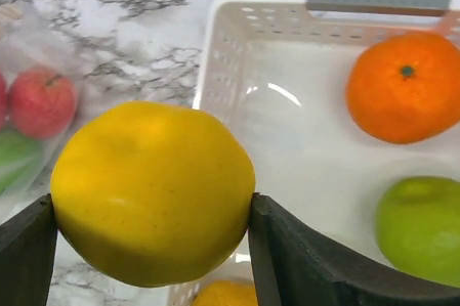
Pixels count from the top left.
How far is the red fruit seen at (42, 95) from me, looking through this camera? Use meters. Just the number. 0.372
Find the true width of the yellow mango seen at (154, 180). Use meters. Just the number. 0.067
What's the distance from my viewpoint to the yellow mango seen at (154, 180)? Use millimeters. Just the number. 123
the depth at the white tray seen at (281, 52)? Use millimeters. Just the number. 341
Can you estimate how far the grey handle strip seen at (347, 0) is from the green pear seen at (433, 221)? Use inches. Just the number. 5.8
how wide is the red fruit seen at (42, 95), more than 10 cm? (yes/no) no
